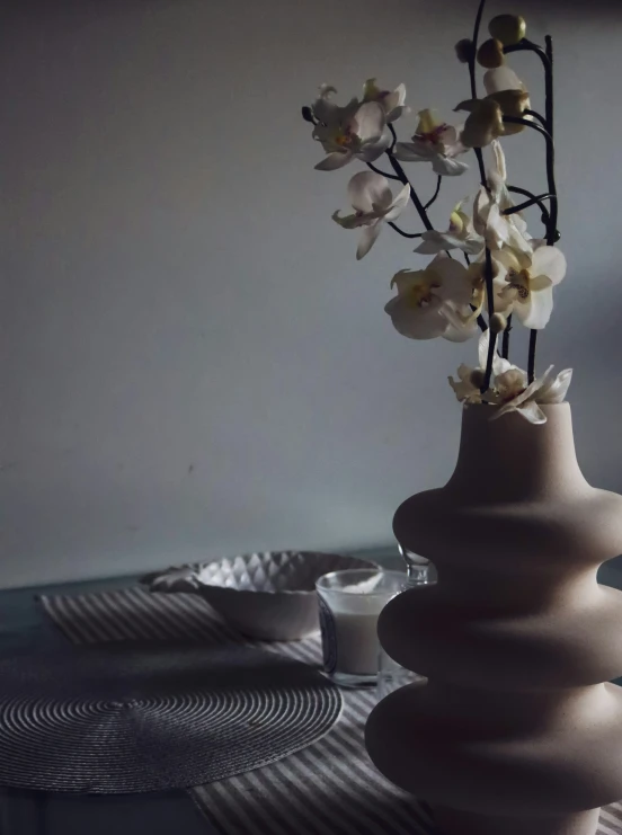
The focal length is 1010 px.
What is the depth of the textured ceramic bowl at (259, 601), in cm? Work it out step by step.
Edges: (163, 570), (376, 568)
Real size: about 22.8 cm
Size in pixels = sqrt((376 - 163)^2 + (570 - 568)^2) = 213 px
Distance from the camera = focal length * real size / size in pixels = 1010 * 22.8 / 213 = 108.1 cm
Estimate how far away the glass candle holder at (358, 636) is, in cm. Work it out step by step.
Edges: (361, 568), (361, 685)
Real size: about 10.6 cm
Size in pixels = 685 - 568 = 117 px
Distance from the camera = focal length * real size / size in pixels = 1010 * 10.6 / 117 = 91.5 cm
